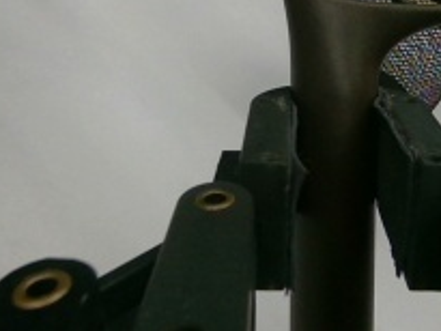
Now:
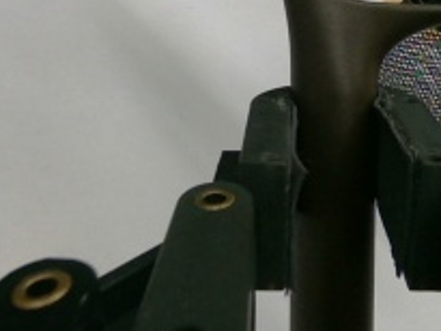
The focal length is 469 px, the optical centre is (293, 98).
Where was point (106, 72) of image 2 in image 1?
[68, 64]
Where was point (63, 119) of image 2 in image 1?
[22, 114]
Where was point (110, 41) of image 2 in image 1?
[73, 33]
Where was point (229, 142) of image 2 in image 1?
[194, 128]
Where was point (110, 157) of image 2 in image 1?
[71, 150]
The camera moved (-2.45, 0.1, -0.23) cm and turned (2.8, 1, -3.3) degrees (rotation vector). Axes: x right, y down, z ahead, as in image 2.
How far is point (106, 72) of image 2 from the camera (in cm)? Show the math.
Same point in image 1: (68, 64)
Lens distortion: small
Corrected for the turn = (68, 64) rotated by (-2.8, -1, 3.3) degrees = (60, 74)
Shift in x = 60 - 106 = -46 px
Pixels from centre = 60 - 293 = -233 px
Depth = (focal length * move right - pixels from centre * move ahead) / shift = (469 * (-2.45) - (-233) * (-0.23)) / (-46) = (-1149.05 - 53.59) / (-46) = -1202.64 / (-46) = 26.1 cm
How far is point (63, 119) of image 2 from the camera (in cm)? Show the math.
Same point in image 1: (22, 114)
Lens distortion: small
Corrected for the turn = (22, 114) rotated by (-2.8, -1, 3.3) degrees = (9, 121)
Shift in x = 9 - 63 = -54 px
Pixels from centre = 9 - 293 = -284 px
Depth = (focal length * move right - pixels from centre * move ahead) / shift = (469 * (-2.45) - (-284) * (-0.23)) / (-54) = (-1149.05 - 65.32) / (-54) = -1214.37 / (-54) = 22.5 cm
